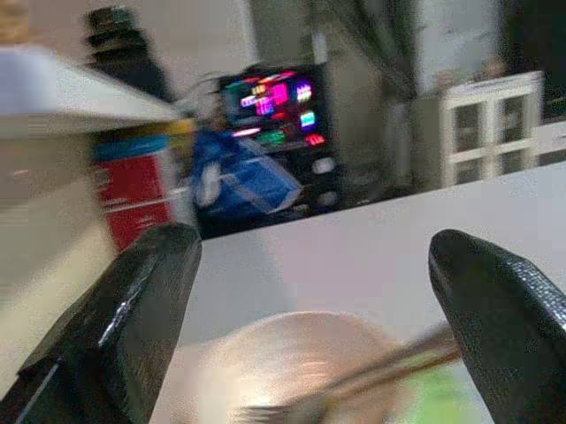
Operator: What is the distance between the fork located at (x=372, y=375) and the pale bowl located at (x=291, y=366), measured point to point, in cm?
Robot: The pale bowl located at (x=291, y=366) lies at a distance from the fork located at (x=372, y=375) of about 9 centimetres.
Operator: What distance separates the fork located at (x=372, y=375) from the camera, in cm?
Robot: The fork located at (x=372, y=375) lies at roughly 24 centimetres from the camera.
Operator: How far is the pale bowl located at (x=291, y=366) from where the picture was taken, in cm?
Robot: The camera is separated from the pale bowl located at (x=291, y=366) by 30 centimetres.
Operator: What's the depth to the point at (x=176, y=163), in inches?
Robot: The z-distance from the camera to the point at (x=176, y=163) is 37 inches.
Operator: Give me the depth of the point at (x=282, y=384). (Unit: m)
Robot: Along the camera's viewing axis, the point at (x=282, y=384) is 0.30 metres out.
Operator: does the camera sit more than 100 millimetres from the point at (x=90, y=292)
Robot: No.
